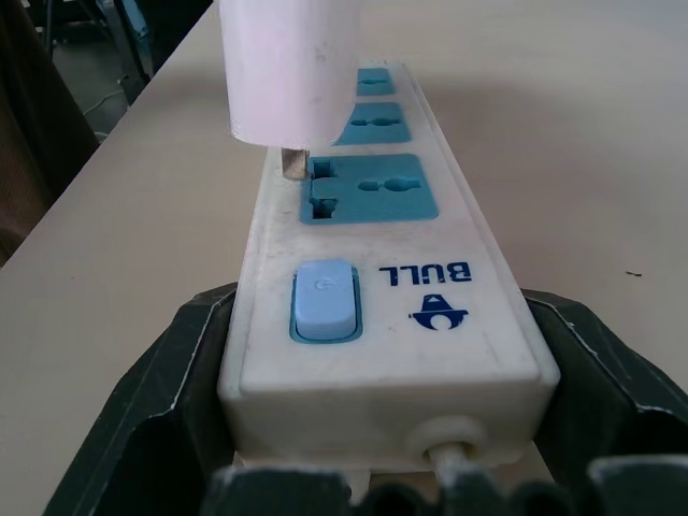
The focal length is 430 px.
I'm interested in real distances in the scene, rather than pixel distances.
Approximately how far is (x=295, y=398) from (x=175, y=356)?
0.065ft

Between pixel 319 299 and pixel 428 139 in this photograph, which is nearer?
pixel 319 299

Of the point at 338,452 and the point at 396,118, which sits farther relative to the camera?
the point at 396,118

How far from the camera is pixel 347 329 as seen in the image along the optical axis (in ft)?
0.234

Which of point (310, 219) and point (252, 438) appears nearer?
point (252, 438)

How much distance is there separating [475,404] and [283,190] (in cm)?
6.7

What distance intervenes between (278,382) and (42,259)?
0.449ft

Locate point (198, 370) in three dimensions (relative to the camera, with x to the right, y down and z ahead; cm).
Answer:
(-2.1, 1.7, 6.4)

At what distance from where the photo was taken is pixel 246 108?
0.079 metres

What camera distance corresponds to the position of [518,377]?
6.5 cm

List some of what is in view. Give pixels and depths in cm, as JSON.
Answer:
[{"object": "strip", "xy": [429, 343], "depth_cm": 7.0}, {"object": "charger", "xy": [286, 71], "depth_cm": 7.4}, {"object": "blue switch", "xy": [323, 299], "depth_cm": 7.4}]

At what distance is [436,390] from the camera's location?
65 millimetres

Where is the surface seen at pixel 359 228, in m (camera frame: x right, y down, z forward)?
(0.005, -0.006, 0.093)

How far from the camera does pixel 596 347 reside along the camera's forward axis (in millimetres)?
65

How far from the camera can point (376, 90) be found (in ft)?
0.539

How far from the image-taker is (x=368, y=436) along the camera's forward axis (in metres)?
0.071

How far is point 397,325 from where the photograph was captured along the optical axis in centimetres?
7.3

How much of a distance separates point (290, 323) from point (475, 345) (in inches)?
1.23
